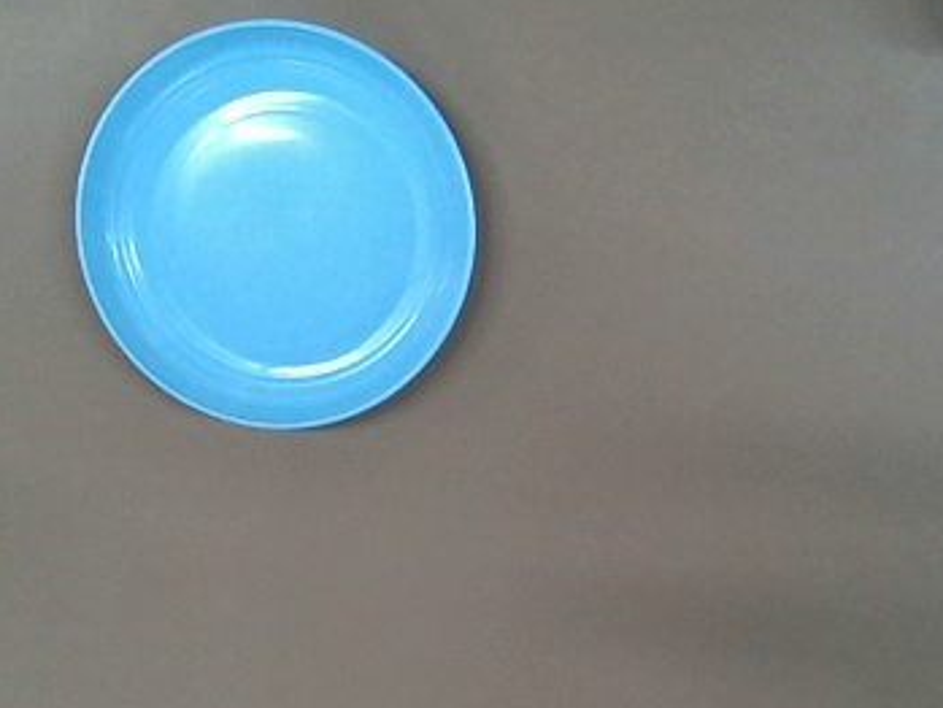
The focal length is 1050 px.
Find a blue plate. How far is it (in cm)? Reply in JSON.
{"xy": [276, 225], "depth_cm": 53.2}
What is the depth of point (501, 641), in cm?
58.8
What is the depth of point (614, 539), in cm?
57.1
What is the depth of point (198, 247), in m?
0.54
